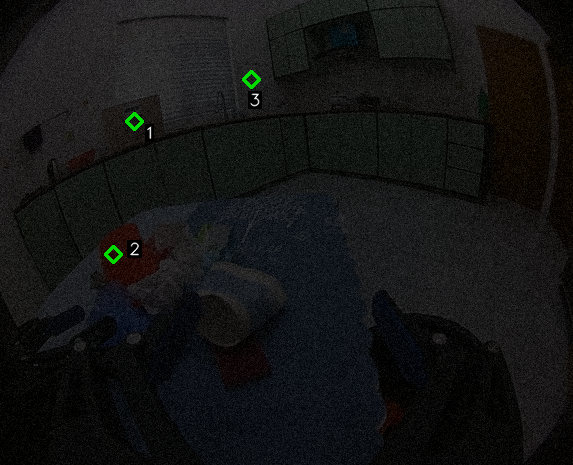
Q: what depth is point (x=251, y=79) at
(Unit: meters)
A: 2.25
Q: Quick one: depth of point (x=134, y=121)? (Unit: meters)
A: 1.30
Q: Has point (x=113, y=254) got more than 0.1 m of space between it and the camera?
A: yes
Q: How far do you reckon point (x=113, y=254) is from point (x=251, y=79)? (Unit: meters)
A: 2.86
